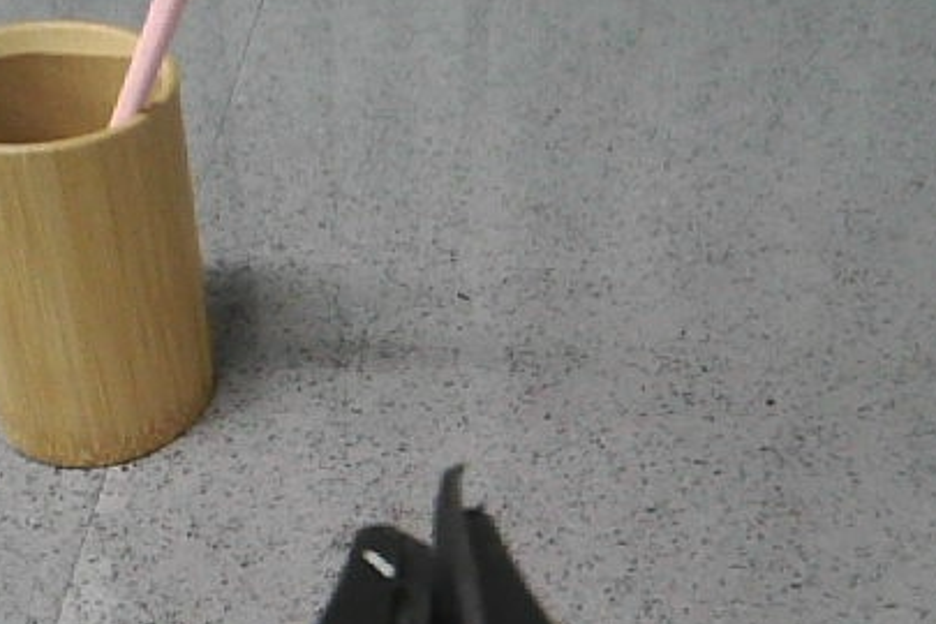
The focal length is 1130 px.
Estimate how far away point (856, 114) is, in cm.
58.4
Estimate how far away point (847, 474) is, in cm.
39.5
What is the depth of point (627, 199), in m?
0.525
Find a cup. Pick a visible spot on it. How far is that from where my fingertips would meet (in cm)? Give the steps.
Where the fingertips would meet: pixel (435, 609), depth ≈ 11.7 cm
Cup: pixel (61, 213), depth ≈ 32.9 cm
Ahead = object depth - fingertip depth = 32.9 - 11.7 = 21.2 cm
Right of the fingertips ≈ -10.2 cm
Down from the fingertips ≈ -5.6 cm
Straight-line distance = √(ahead² + right² + down²) = √(21.2² + (-10.2)² + (-5.6)²) = 24.2 cm
